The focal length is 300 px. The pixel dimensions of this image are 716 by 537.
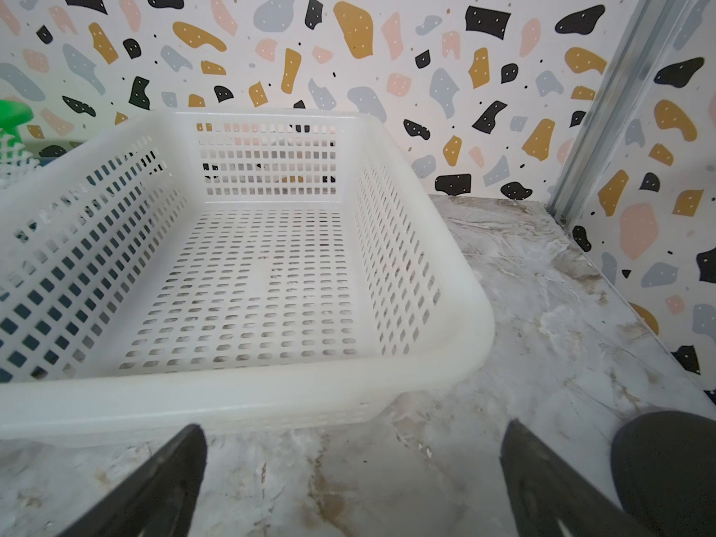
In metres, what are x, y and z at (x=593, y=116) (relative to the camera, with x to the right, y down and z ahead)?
(0.309, -0.186, 0.400)

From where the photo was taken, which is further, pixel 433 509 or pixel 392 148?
pixel 392 148

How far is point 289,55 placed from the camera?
1.273ft

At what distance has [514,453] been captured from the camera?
0.295ft

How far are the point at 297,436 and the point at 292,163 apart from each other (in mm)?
284

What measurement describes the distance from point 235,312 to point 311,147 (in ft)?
0.672

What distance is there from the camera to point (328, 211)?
0.389 metres

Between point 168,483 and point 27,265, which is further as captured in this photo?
point 27,265

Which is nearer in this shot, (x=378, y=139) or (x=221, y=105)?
(x=378, y=139)

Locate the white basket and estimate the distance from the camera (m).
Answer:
(209,400), 0.101 m

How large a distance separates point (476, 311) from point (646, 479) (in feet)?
0.522

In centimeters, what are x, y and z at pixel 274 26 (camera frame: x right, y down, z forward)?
(-10.4, -27.9, 37.1)

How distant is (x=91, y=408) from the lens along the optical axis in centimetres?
9.6

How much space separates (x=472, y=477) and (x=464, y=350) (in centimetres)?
10.8

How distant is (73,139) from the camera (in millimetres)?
470

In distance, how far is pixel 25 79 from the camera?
0.424 m

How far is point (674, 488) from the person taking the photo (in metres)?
0.171

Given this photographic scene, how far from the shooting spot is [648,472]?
179 millimetres
